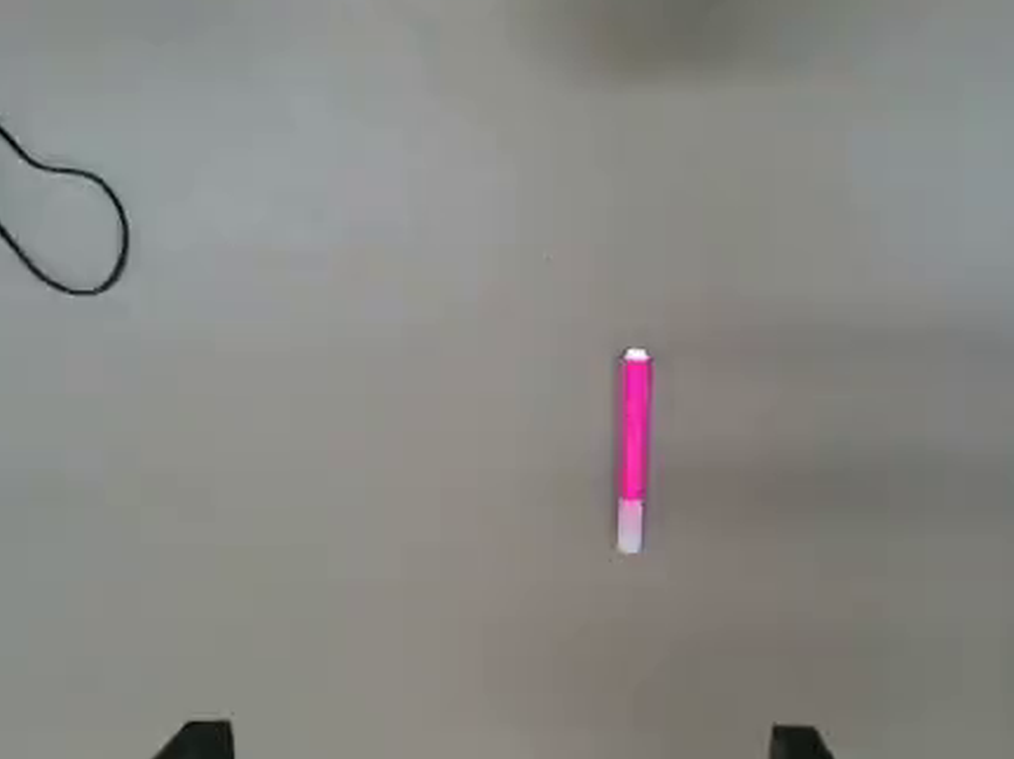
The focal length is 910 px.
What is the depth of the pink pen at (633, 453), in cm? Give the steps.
Actual span ~ 13.4 cm
Endpoints: (630, 554), (637, 350)
Apparent span = sqrt((637 - 630)**2 + (554 - 350)**2) = 204 px
Distance = focal length * actual span / apparent span = 910 * 13.4 / 204 = 59.8 cm
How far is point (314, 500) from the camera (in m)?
0.600
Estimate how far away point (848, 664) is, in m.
0.625
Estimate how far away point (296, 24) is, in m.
0.540
